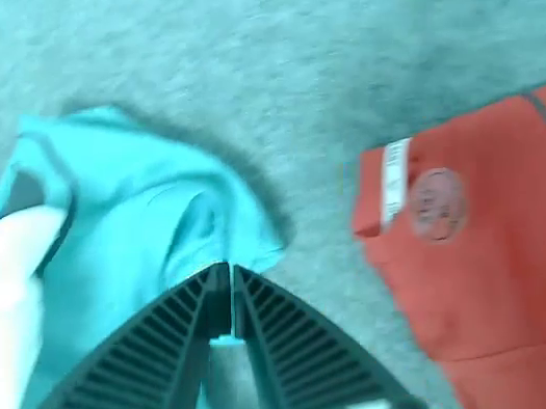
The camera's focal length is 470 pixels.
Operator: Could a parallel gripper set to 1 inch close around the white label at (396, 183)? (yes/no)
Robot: Yes.
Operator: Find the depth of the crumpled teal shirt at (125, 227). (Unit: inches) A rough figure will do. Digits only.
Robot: 9
